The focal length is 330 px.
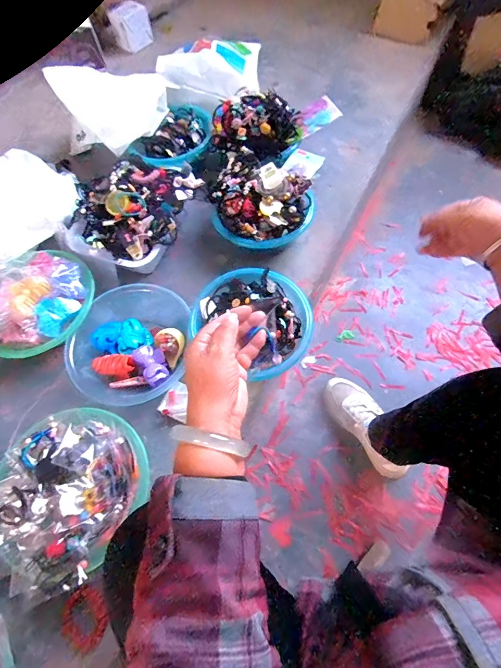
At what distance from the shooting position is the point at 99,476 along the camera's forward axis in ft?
1.640

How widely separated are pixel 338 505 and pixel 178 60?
1.154m

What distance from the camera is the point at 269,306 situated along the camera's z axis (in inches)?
24.84

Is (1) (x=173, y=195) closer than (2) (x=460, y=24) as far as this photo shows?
Yes

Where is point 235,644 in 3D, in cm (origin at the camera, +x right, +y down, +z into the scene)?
(-1.1, 21.9, 23.6)

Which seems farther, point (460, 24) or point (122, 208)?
point (460, 24)

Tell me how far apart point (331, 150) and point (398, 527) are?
0.935 metres

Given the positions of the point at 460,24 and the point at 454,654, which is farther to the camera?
the point at 460,24

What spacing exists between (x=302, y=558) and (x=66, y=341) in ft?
2.060

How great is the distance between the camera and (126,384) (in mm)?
642

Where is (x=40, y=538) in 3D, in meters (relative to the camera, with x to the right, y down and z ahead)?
(-0.306, 0.298, 0.489)

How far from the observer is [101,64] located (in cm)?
119.6

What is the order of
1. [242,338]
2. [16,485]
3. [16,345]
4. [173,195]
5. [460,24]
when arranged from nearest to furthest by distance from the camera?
[242,338] < [16,485] < [16,345] < [173,195] < [460,24]

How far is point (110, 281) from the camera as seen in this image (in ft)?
2.349

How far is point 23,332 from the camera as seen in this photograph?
631 millimetres

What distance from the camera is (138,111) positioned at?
0.839 metres

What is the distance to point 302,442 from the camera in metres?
0.783

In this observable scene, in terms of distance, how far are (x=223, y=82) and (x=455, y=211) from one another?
74.9cm

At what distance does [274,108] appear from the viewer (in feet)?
2.579

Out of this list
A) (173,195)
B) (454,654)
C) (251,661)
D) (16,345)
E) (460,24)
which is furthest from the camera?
(460,24)

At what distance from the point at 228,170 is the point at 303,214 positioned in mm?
193

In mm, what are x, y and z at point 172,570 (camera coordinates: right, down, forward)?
(-58, 176, 249)

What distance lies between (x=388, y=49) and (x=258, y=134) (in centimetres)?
79.0
